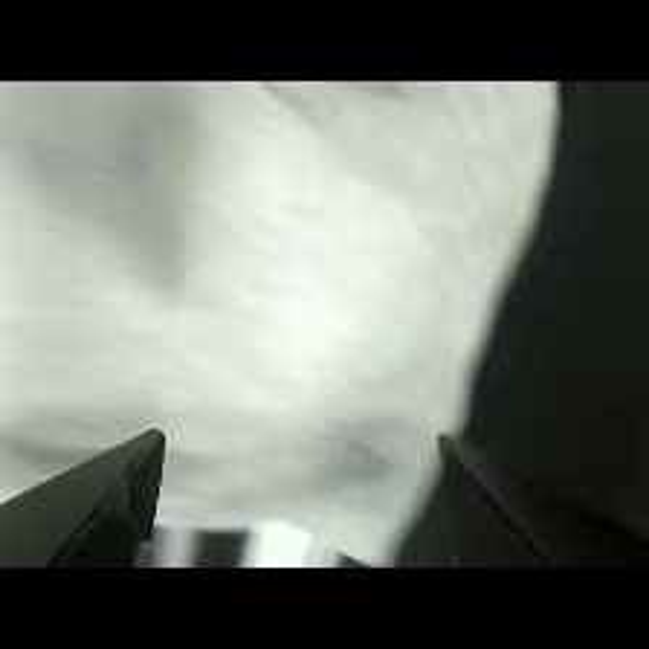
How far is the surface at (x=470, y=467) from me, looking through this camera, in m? ~0.165 m
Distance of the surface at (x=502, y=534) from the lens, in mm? ~146 mm
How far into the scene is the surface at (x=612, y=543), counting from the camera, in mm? ~124 mm
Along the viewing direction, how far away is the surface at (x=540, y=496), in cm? ~14.5 cm
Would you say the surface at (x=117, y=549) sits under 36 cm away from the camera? yes
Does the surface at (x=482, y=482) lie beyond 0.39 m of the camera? no
